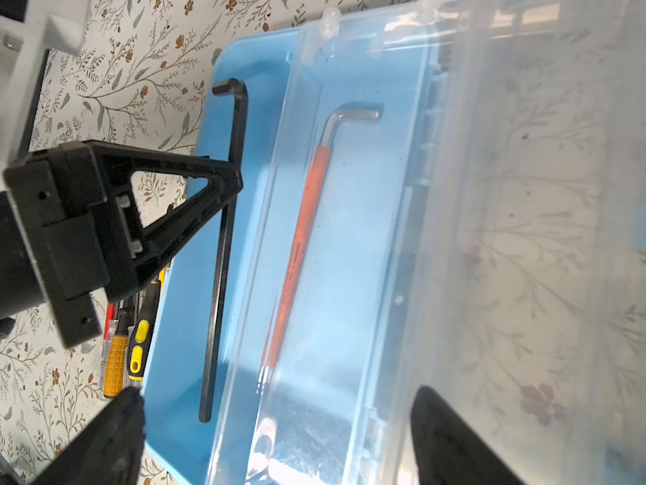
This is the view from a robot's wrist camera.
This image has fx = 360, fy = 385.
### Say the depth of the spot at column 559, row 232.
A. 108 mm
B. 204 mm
B. 204 mm

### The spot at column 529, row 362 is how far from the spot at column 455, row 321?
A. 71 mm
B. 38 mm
B. 38 mm

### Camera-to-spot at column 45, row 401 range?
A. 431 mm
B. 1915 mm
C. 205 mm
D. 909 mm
A. 431 mm

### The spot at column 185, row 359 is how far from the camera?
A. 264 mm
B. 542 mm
A. 264 mm

